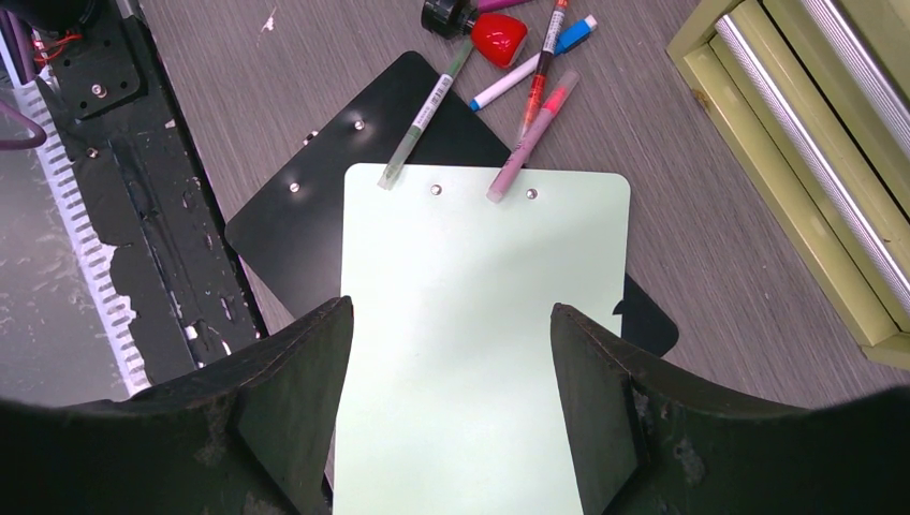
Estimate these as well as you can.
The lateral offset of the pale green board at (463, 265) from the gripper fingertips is 7 mm to the right.
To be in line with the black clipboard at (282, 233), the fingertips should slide 140 mm to the left.
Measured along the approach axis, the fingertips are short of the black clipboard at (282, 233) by 173 mm.
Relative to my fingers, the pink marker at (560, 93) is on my right.
